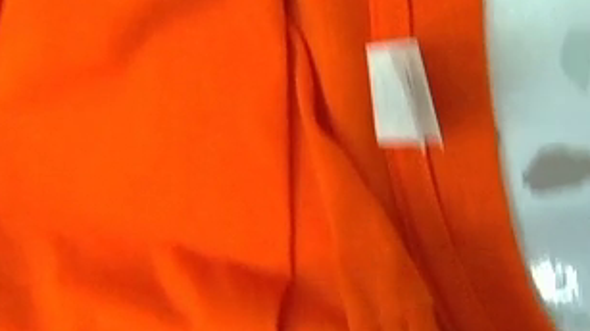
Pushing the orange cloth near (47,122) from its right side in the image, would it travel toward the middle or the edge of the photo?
the edge
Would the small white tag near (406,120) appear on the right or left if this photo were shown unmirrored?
right
